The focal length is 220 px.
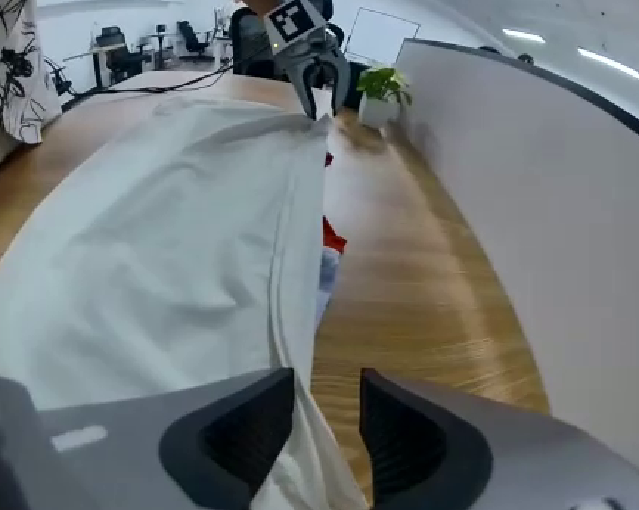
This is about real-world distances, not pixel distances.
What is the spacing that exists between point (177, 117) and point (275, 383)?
14.99 inches

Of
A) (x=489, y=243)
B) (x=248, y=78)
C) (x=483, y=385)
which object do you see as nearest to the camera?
(x=483, y=385)

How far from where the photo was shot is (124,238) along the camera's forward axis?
0.14m

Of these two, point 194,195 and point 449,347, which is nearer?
point 449,347

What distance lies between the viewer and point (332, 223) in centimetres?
22.3

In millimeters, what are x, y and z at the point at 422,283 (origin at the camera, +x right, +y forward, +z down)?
(101, 205, 28)

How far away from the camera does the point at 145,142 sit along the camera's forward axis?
0.23 meters

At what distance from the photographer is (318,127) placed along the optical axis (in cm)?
35.5

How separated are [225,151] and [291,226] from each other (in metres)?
0.14

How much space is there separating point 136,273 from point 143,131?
0.821 feet

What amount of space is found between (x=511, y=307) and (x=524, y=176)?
16.9 centimetres

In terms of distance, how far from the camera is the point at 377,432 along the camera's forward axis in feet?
0.29

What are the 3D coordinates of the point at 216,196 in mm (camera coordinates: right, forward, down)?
(-95, 194, -54)

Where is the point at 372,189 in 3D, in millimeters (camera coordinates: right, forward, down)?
(71, 291, -89)

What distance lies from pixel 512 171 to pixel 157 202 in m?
0.41

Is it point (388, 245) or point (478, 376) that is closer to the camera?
point (478, 376)

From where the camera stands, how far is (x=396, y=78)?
367 mm

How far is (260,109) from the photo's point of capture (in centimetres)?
33.1

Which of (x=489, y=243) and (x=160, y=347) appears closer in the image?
(x=160, y=347)

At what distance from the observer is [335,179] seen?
0.28 m

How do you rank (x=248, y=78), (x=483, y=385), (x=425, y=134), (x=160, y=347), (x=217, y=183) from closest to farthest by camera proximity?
(x=160, y=347)
(x=483, y=385)
(x=217, y=183)
(x=425, y=134)
(x=248, y=78)

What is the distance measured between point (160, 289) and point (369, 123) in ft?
1.69

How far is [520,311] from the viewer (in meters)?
0.21
